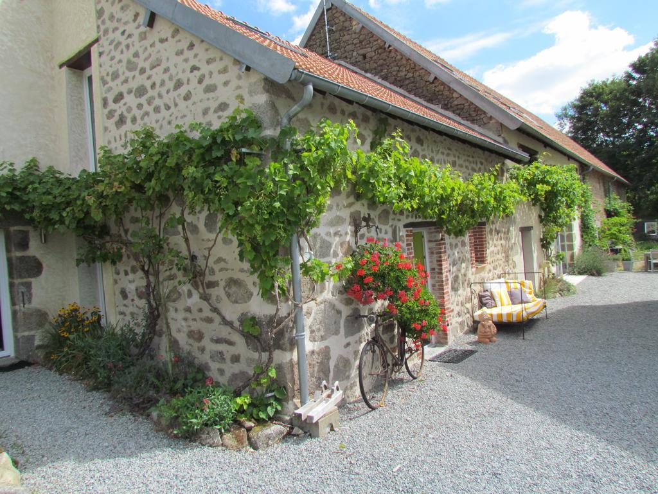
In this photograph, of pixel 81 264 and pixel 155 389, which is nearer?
pixel 155 389

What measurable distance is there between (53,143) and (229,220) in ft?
14.3

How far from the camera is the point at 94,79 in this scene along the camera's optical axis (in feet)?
19.2

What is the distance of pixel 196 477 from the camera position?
3158 millimetres

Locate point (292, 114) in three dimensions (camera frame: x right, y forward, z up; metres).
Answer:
(-0.33, 3.88, 1.18)

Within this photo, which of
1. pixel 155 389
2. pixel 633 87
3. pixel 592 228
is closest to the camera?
pixel 155 389

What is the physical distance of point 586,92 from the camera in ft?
98.9

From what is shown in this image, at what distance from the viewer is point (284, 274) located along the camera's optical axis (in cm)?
384

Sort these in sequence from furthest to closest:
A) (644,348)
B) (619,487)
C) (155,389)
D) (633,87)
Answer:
(633,87) > (644,348) > (155,389) > (619,487)

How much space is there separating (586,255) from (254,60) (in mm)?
13835

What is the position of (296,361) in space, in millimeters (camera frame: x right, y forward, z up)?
(-294, 3943, -1033)

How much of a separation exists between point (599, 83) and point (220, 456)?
114ft

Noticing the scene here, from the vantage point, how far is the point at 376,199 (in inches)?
189

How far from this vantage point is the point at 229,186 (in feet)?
12.2

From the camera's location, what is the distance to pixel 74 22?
611cm

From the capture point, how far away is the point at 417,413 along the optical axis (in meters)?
4.23

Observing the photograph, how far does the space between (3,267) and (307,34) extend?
906 cm

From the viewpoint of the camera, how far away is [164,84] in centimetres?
482

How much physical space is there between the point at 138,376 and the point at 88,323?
5.66ft

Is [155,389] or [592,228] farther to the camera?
[592,228]

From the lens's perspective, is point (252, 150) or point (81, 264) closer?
point (252, 150)

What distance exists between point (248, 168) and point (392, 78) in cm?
754

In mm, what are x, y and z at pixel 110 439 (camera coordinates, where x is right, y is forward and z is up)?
(-1863, 3705, -1633)
